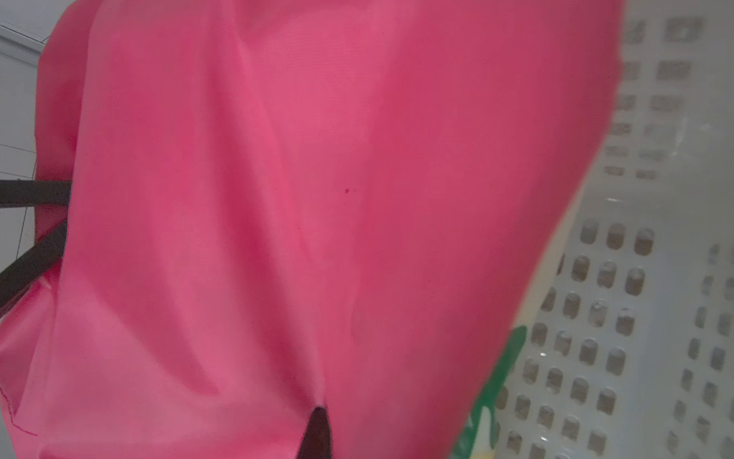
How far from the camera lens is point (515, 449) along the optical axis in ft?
0.61

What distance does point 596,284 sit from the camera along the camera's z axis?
17.3cm

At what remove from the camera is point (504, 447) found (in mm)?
188

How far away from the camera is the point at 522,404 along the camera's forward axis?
0.609 feet

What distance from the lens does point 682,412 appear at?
156mm

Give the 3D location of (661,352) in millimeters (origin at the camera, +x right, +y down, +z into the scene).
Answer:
(118, 46, 159)

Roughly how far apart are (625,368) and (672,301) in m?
0.03

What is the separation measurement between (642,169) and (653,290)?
0.05m

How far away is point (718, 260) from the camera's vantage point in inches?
6.05

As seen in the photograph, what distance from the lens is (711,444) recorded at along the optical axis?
0.15 metres

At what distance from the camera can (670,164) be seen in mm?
163

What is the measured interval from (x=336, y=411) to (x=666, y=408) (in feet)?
0.47

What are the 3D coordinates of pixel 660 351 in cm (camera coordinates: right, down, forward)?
(11.8, 4.5, 16.0)

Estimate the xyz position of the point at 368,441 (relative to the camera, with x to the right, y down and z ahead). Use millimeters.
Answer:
(0, 41, 81)

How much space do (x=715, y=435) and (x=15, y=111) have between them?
2.623 ft

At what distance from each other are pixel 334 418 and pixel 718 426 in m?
0.15

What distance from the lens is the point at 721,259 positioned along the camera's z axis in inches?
6.03
